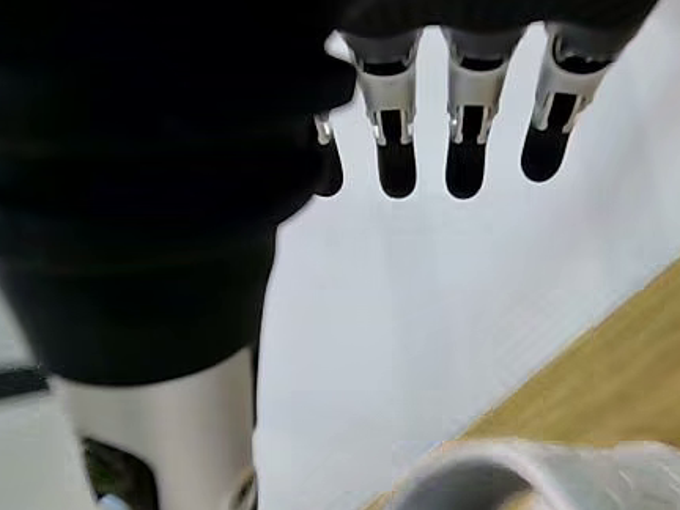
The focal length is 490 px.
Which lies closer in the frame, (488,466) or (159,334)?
(159,334)

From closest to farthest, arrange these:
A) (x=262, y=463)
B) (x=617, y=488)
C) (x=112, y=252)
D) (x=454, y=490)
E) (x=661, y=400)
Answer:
1. (x=112, y=252)
2. (x=617, y=488)
3. (x=454, y=490)
4. (x=661, y=400)
5. (x=262, y=463)

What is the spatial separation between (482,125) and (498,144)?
0.155 metres

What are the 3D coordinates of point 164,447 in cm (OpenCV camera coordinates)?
(-2.6, 2.9, 7.4)

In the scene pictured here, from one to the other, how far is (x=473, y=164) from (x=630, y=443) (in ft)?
0.453

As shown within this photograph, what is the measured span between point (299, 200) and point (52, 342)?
0.112 feet

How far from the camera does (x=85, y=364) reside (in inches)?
2.26

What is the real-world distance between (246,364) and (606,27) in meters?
0.074

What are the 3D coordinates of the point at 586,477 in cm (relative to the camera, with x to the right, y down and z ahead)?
(6.5, 5.8, 12.1)

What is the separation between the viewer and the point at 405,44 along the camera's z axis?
0.107 m

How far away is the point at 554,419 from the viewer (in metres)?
0.219

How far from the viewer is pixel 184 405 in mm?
65

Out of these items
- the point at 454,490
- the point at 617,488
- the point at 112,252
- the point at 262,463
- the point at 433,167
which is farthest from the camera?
the point at 262,463

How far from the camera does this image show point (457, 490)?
14.9 cm

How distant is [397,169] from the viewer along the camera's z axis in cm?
21.7

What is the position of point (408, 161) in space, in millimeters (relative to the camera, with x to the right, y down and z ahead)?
(30, -40, 210)

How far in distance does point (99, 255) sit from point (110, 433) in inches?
1.16

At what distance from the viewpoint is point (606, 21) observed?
0.237 feet

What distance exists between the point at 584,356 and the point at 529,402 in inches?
1.32

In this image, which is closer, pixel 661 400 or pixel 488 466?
pixel 488 466

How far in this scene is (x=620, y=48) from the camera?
0.362 ft

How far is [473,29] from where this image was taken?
0.073 m
